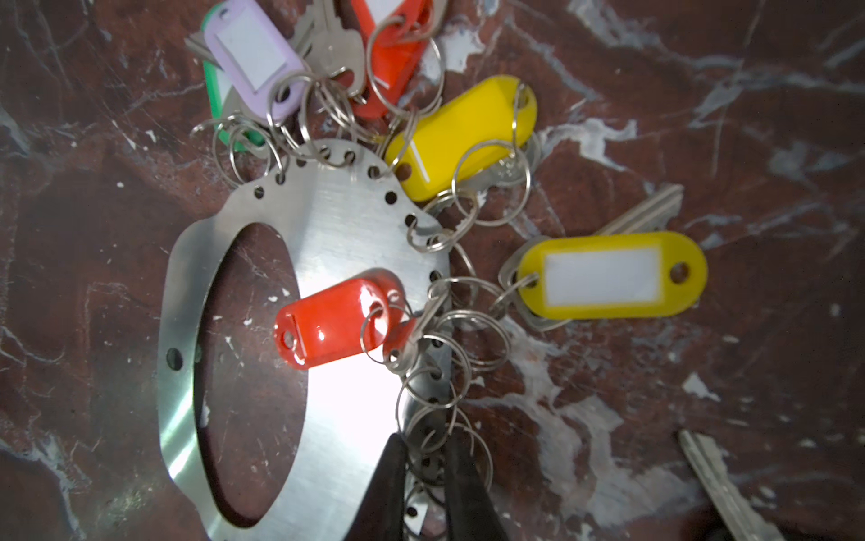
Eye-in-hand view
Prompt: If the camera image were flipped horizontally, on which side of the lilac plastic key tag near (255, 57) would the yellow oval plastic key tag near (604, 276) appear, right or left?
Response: Left

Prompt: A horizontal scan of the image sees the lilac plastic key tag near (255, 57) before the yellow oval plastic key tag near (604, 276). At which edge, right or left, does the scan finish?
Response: Right

